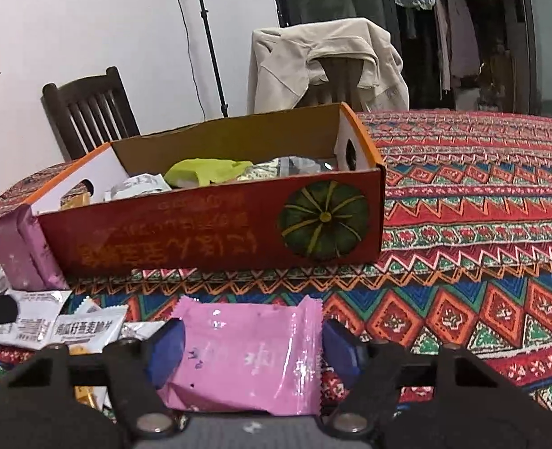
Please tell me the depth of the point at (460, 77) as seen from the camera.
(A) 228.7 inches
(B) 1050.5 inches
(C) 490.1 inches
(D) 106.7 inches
D
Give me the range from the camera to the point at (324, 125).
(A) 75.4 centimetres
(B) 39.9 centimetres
B
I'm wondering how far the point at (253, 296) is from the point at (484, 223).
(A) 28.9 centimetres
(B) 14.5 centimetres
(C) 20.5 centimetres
C
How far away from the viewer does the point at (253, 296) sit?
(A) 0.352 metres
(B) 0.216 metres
B
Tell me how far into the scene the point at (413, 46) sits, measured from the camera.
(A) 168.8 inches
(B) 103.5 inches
B
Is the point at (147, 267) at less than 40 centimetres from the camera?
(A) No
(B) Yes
B
